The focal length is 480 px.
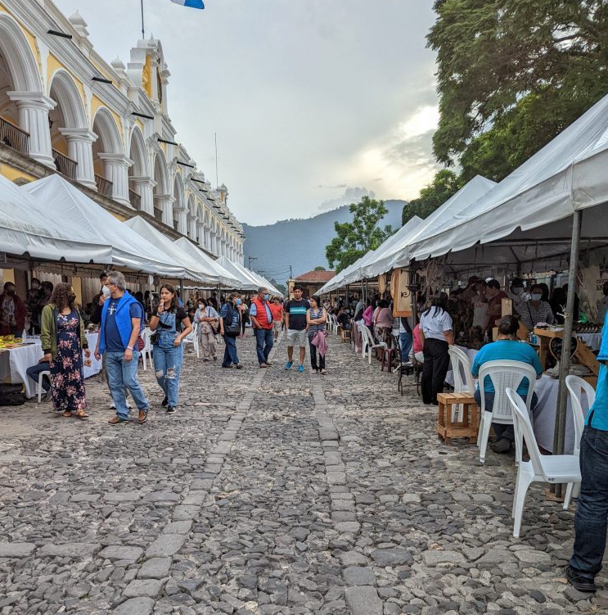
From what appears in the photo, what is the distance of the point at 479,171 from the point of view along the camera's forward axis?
17.5 metres

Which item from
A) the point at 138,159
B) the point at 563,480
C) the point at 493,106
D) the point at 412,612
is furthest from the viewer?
the point at 138,159

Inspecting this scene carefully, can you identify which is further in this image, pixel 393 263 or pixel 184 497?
pixel 393 263

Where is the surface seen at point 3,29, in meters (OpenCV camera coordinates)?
(-7.37, -6.83, 11.72)

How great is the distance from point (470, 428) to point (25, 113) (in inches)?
540

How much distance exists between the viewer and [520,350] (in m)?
4.49

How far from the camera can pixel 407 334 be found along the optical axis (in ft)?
31.2

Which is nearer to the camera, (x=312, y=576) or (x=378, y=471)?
(x=312, y=576)

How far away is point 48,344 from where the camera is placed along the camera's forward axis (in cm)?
636

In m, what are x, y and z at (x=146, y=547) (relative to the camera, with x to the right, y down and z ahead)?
(-1.01, 1.55, 3.14)

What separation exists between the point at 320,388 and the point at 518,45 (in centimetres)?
881

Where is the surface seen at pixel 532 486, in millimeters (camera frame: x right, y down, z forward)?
(1915, 1502, 4081)

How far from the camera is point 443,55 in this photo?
1217 centimetres

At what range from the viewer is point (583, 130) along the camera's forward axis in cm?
406

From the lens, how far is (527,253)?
10428 mm

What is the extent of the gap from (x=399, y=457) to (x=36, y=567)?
10.6ft

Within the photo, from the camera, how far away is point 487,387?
15.3ft

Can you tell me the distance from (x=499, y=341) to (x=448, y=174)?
4317 centimetres

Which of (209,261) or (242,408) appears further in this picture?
(209,261)

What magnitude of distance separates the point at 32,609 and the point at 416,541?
2244 mm

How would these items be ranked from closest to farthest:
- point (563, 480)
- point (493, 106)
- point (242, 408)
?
1. point (563, 480)
2. point (242, 408)
3. point (493, 106)

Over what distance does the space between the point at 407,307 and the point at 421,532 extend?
6.78 meters

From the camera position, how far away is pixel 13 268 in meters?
9.94
